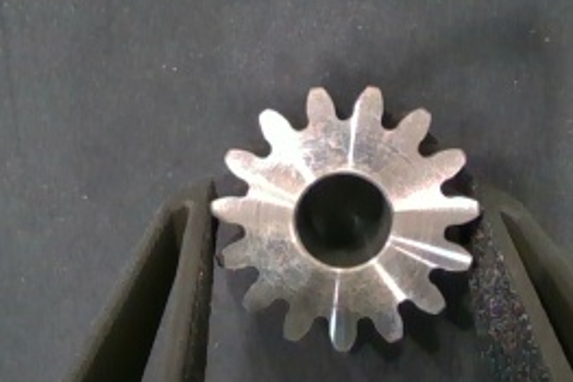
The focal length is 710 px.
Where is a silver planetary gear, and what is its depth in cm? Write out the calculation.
Pixel: (345, 215)
Edges: (320, 91), (367, 317)
Size in the image = √((367 - 320)² + (317 - 91)²) = 231 px
Physical size ≈ 3.8 cm
Distance = focal length × physical size / size in the image = 710 × 3.8 / 231 = 11.7 cm
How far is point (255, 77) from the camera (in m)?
0.131
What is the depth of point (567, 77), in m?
0.127
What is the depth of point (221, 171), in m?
0.134
